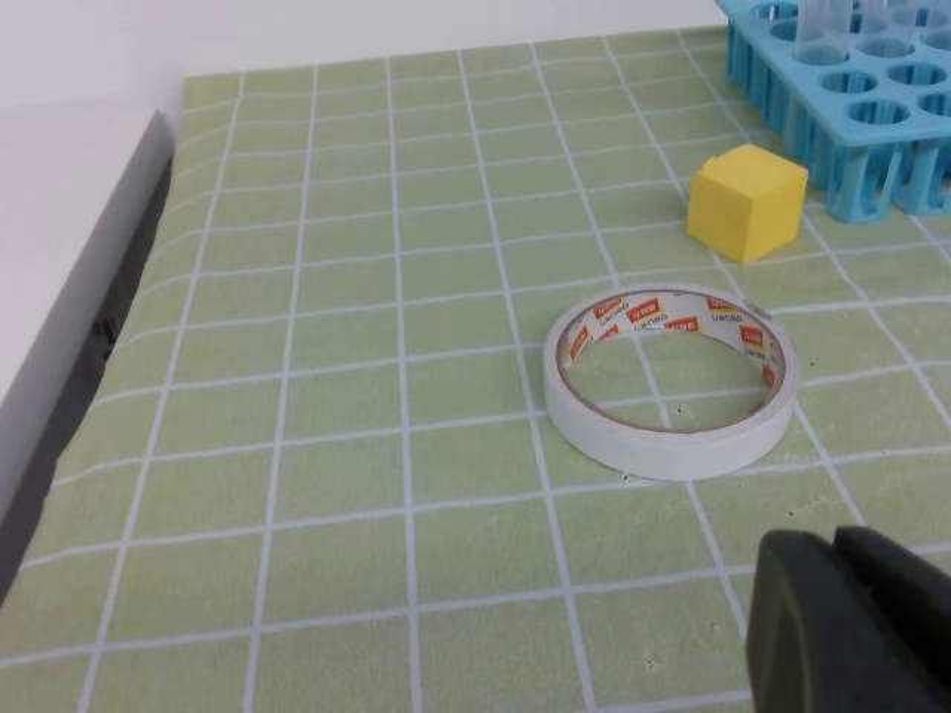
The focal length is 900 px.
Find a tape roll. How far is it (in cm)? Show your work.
Position in the image: (661, 453)
Endpoints: (544, 382), (798, 382)
Span in the image = 798 - 544 = 254 px
Real span ≈ 9.3 cm
Distance = focal length · real span / span in the image = 900 · 9.3 / 254 = 33.0 cm
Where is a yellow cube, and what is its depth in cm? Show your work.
Position in the image: (748, 192)
Endpoints: (692, 179), (797, 226)
Span in the image = √((797 - 692)² + (226 - 179)²) = 115 px
Real span ≈ 5.5 cm
Distance = focal length · real span / span in the image = 900 · 5.5 / 115 = 43.0 cm
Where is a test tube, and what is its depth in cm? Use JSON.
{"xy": [823, 23], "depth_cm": 45.7}
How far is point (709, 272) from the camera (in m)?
0.424
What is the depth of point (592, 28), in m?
0.659
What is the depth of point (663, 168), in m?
0.506
